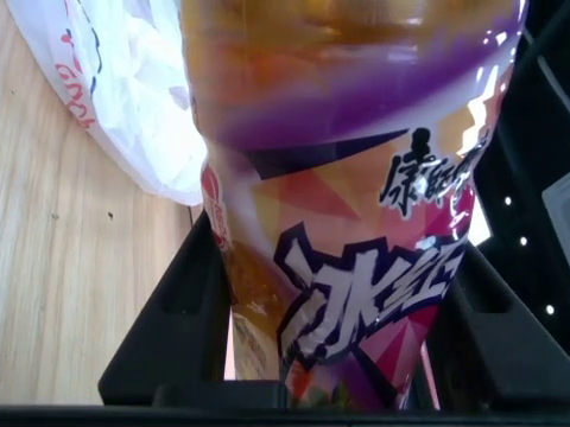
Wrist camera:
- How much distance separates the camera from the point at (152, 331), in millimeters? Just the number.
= 75
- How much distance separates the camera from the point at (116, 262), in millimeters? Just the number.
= 248
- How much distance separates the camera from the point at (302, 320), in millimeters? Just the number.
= 78
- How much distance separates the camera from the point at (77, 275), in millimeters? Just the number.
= 197
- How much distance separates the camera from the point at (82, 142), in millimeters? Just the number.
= 223
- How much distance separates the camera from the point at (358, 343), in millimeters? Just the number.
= 79
